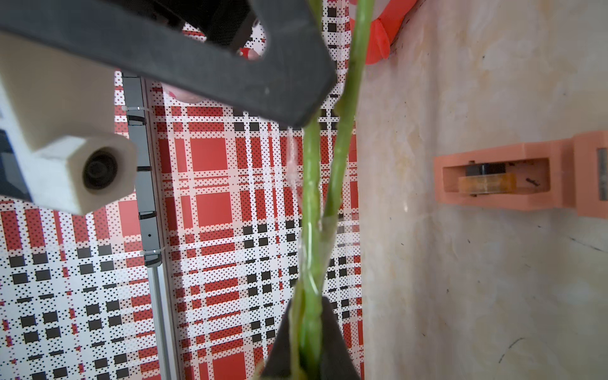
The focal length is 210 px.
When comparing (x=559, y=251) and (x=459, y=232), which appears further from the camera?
(x=459, y=232)

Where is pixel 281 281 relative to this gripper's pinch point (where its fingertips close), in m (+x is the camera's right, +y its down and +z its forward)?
(-0.065, 0.171, 0.441)

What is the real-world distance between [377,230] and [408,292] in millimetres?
122

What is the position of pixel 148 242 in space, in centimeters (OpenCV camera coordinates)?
(-31.0, 10.0, 41.5)

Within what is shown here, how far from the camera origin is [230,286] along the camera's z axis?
503mm

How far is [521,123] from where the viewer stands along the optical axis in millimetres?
190

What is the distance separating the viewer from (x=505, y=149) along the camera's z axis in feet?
0.51

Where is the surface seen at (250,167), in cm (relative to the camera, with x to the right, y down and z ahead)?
(-13.4, -4.5, 50.0)

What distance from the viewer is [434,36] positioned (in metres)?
0.27

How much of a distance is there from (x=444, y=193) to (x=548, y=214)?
0.07 m

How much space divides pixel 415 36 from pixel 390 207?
0.830ft

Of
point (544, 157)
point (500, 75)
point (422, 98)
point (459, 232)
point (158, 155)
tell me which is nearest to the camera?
point (544, 157)

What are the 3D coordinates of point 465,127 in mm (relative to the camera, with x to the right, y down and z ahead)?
(178, -63, 241)

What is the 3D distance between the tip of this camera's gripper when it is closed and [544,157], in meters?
0.18

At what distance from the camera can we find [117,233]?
1.420ft

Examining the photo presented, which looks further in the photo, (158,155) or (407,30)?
(158,155)

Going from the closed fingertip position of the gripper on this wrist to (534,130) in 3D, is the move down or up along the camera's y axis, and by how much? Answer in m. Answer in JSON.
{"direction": "up", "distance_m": 0.096}

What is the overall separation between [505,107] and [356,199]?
39.2 centimetres

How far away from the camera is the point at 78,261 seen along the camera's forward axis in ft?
1.37

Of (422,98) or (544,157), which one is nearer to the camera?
(544,157)

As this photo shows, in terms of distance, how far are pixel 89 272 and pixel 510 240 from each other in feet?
2.22

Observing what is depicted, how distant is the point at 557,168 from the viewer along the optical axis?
0.14 metres

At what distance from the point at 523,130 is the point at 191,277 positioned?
0.58 meters

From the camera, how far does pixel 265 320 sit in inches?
20.84

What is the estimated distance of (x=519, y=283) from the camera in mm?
201

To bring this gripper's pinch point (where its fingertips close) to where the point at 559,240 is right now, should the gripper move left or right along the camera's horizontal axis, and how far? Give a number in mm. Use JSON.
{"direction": "right", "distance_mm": 202}

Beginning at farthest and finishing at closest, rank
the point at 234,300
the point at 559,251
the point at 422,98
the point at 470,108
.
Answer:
the point at 234,300 → the point at 422,98 → the point at 470,108 → the point at 559,251
